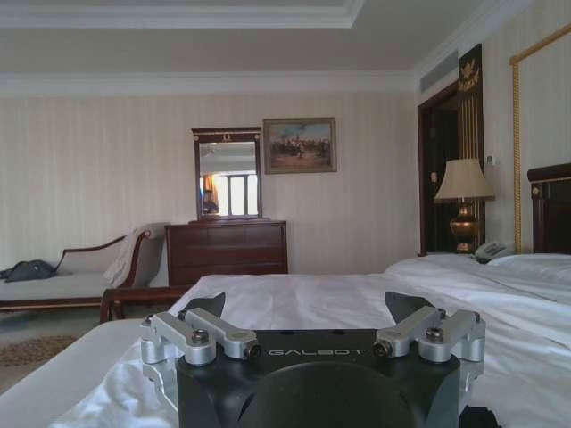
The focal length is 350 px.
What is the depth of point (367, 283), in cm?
164.8
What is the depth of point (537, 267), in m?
1.734
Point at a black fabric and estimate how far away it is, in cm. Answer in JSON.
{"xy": [34, 269], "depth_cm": 340.7}
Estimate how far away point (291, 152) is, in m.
3.865
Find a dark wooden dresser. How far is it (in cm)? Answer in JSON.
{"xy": [228, 247], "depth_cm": 338.1}
